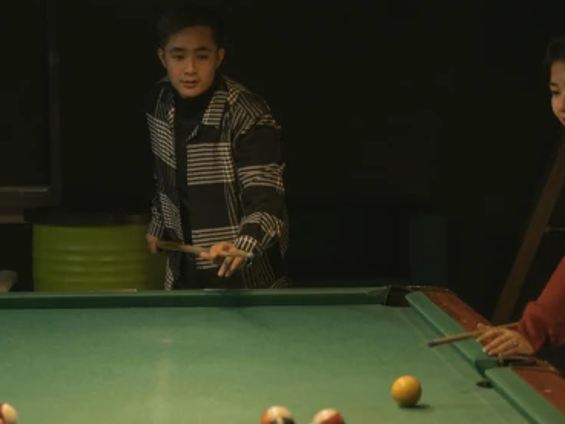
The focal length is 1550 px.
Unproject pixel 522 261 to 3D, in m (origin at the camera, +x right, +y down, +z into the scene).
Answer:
(1.03, 0.21, 6.75)

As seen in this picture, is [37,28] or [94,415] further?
[37,28]

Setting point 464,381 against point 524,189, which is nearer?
point 464,381

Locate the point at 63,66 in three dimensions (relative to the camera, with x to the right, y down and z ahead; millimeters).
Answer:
(-983, -652, 6937)

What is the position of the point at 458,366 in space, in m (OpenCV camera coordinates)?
(0.35, 0.31, 3.12)

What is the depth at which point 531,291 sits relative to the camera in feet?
24.2

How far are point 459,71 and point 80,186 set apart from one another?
71.3 inches

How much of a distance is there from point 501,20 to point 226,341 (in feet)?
13.3

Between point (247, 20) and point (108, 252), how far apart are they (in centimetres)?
154

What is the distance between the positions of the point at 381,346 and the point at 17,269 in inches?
151

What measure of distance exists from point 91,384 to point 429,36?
4434 millimetres

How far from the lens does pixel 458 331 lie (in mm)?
3387

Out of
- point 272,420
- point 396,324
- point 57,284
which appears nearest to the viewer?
point 272,420

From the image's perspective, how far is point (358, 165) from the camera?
23.4ft

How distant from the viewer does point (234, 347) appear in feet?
11.0

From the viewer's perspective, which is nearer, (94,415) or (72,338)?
(94,415)

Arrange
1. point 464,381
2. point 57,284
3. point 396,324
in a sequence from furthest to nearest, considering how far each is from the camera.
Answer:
point 57,284
point 396,324
point 464,381

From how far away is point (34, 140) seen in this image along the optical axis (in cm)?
708

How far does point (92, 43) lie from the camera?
6929 millimetres

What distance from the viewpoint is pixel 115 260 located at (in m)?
5.96

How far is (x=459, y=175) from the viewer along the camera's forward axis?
720 centimetres

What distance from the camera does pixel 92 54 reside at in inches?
273

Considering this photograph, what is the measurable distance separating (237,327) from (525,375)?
2.94ft
